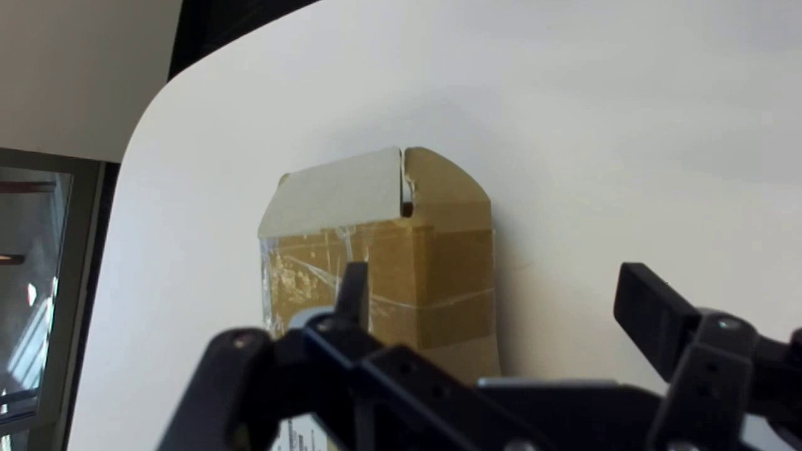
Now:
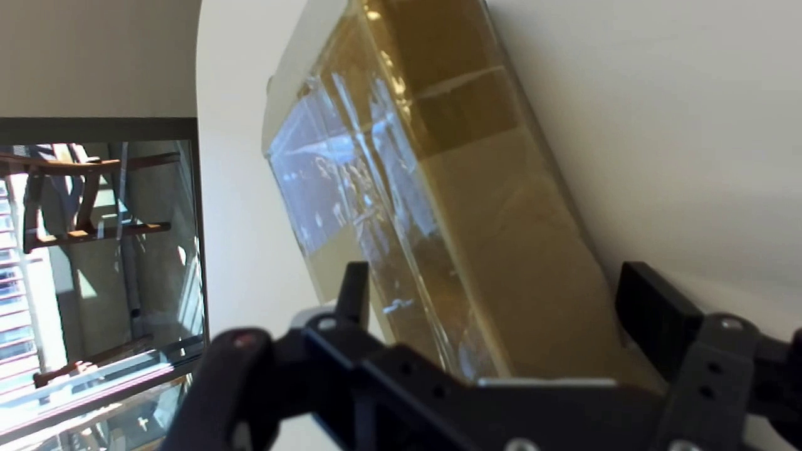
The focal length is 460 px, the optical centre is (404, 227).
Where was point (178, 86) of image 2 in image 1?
[75, 126]
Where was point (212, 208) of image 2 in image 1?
[104, 288]
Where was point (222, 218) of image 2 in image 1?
[112, 299]
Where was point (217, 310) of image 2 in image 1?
[87, 382]
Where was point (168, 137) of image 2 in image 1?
[48, 169]
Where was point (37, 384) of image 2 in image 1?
out of view
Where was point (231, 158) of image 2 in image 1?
[133, 251]
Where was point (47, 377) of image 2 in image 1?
out of view
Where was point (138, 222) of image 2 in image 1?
out of view
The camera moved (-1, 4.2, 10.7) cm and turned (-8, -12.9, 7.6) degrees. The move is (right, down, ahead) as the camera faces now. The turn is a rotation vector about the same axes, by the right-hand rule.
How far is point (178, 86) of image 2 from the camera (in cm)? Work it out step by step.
In image 1: (75, 126)
Lens distortion: small
With the camera's turn undone = (75, 126) rotated by (8, 12.9, -7.6) degrees = (191, 108)
Shift in y = 108 - 86 = 22 px
Pixels from centre = 108 - 227 = -119 px
Depth = (focal length * move down - pixels from centre * move ahead) / shift = (460 * 4.2 - (-119) * 10.7) / 22 = (1932 - (-1273.3)) / 22 = 3205.3 / 22 = 145.7 cm
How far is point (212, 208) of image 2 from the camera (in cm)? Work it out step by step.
In image 1: (104, 288)
Lens distortion: small
With the camera's turn undone = (104, 288) rotated by (8, 12.9, -7.6) degrees = (242, 248)
Shift in y = 248 - 208 = 40 px
Pixels from centre = 248 - 227 = 21 px
Depth = (focal length * move down - pixels from centre * move ahead) / shift = (460 * 4.2 - 21 * 10.7) / 40 = (1932 - 224.7) / 40 = 1707.3 / 40 = 42.7 cm
